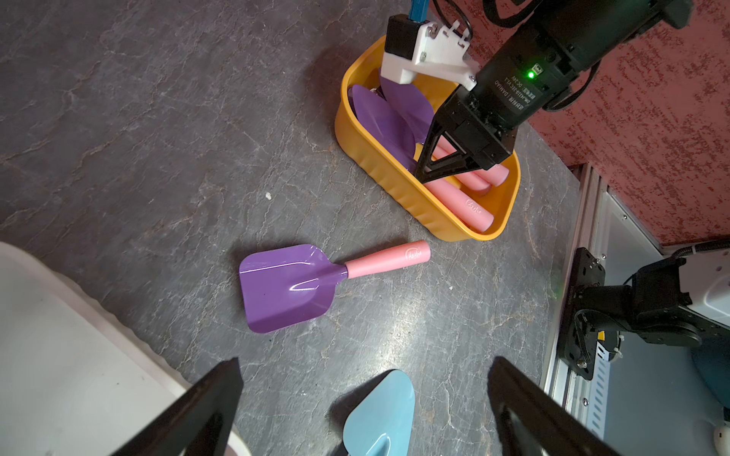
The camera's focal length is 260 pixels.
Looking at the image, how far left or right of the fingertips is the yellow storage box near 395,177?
Right by 37 mm
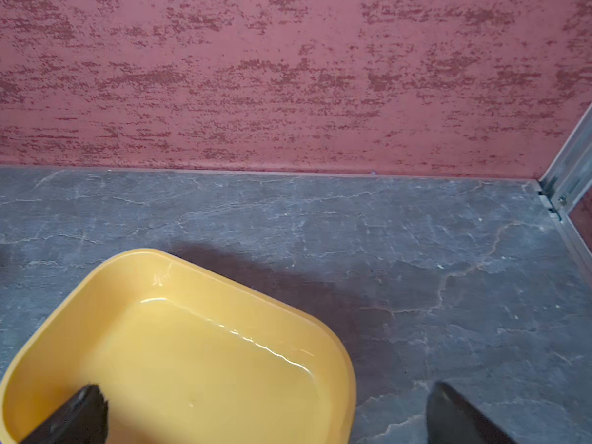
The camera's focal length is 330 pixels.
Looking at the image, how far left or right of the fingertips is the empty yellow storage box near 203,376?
Left by 54 mm
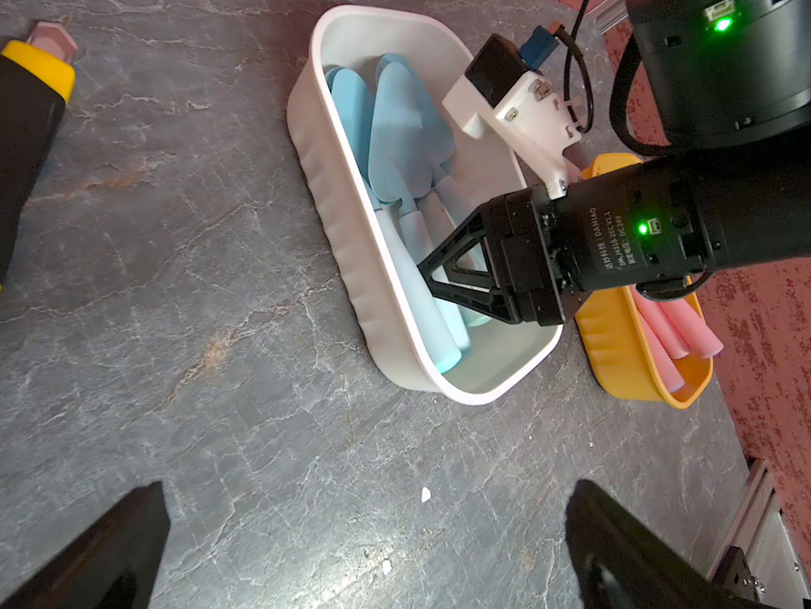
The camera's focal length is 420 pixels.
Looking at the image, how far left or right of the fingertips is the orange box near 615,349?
Right by 246 mm
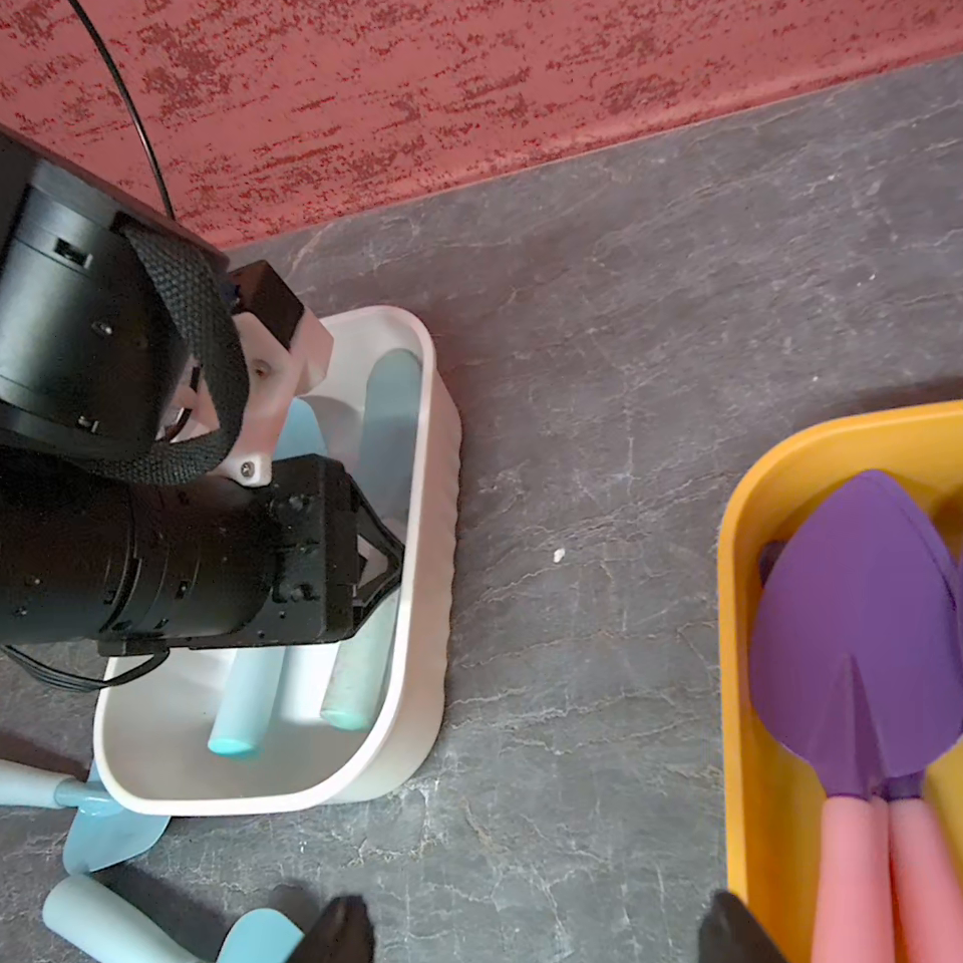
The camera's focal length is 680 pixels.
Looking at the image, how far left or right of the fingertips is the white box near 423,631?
Left by 47 mm
